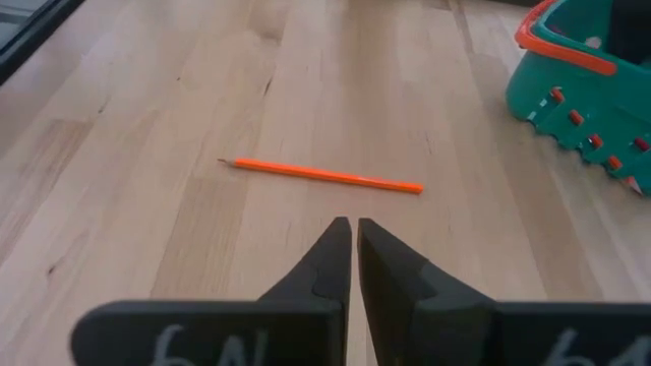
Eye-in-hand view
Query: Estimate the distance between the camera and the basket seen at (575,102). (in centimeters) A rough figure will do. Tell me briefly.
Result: 31 cm, roughly.
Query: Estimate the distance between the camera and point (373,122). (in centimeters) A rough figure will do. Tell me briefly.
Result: 33 cm, roughly.
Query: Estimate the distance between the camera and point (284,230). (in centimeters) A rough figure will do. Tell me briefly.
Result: 25 cm, roughly.
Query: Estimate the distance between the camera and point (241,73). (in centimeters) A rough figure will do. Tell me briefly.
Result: 35 cm, roughly.
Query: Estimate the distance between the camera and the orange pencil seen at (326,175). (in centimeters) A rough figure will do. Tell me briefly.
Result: 28 cm, roughly.
